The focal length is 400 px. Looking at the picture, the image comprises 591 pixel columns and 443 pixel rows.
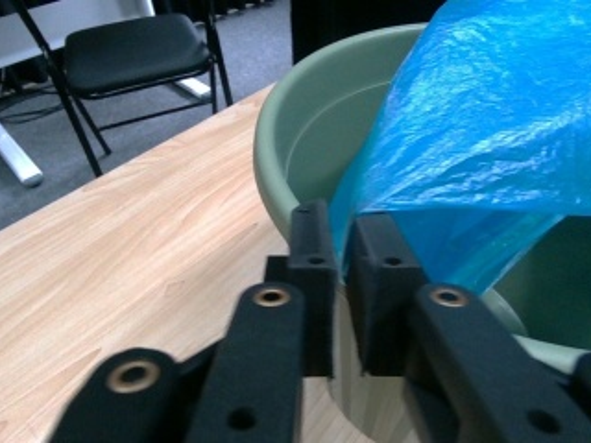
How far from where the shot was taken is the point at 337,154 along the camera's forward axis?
241 mm

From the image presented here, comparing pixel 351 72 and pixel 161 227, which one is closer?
pixel 351 72

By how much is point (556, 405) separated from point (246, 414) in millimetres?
38

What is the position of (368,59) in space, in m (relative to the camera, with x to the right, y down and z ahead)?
(0.043, -0.095, 0.234)

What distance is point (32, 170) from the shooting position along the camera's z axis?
1398 mm

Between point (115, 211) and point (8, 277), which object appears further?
point (115, 211)

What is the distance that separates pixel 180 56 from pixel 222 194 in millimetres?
781

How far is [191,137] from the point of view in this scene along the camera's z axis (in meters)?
0.511

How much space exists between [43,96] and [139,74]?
42.82 inches

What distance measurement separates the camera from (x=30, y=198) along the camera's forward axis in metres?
1.353

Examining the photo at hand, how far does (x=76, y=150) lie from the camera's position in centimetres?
153.3

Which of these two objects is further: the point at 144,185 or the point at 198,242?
the point at 144,185

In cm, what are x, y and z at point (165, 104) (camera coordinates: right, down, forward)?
(-55.4, -50.0, 171.1)

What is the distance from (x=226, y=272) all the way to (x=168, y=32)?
104.6cm

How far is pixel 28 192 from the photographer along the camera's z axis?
1373 mm

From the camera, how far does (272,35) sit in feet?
7.119

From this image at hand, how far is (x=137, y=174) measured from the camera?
0.463m
